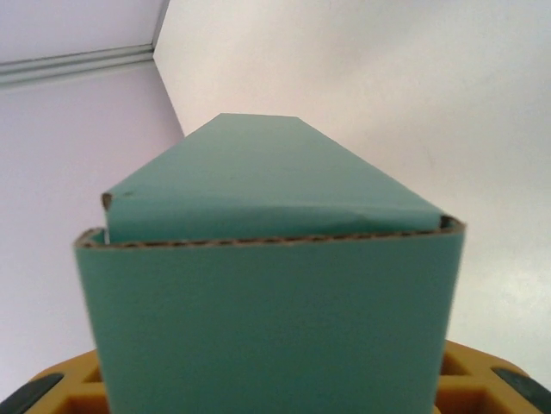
Measured from the camera, the box near (267,293) is five centimetres away.
Of the spot at (429,111) and the spot at (225,34), the one farther from the camera is the spot at (225,34).
The z-distance from the camera to the spot at (219,47) is forty-nine centimetres.
The distance between the lens and the spot at (476,37) is twenty-two centimetres.
The distance separating the spot at (225,34) and the spot at (39,206) is roughly fifty-one centimetres.
The spot at (39,206) lies at roughly sixty-seven centimetres from the camera.
From the lens, the spot at (114,66) is about seventy-six centimetres away.
